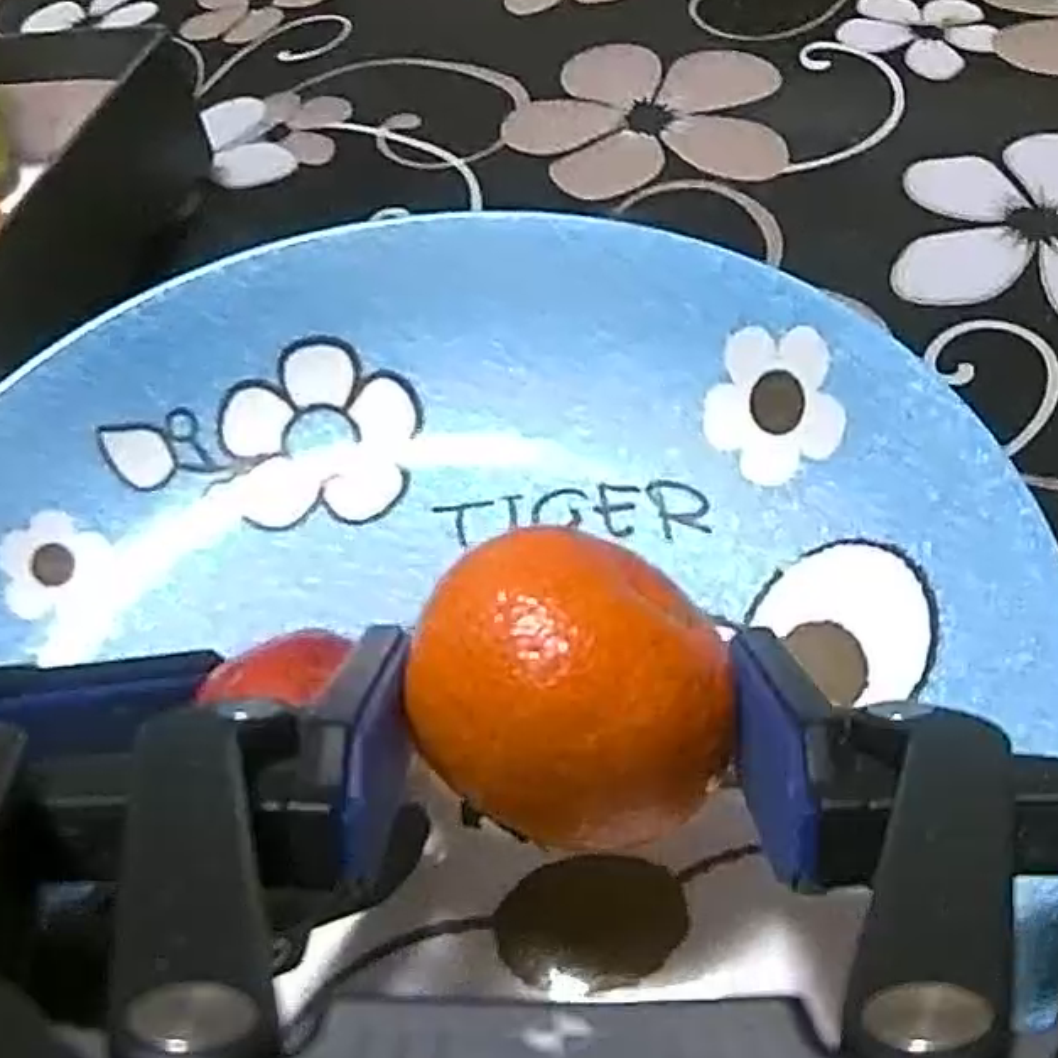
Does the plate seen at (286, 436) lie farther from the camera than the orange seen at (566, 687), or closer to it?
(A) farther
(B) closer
(A) farther
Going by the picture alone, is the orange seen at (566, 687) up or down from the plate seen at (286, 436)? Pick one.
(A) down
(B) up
(A) down
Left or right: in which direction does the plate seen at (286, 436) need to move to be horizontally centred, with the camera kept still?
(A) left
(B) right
(B) right
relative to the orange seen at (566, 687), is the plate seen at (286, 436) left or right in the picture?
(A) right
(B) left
(B) left
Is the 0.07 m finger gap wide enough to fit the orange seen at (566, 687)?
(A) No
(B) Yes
(B) Yes
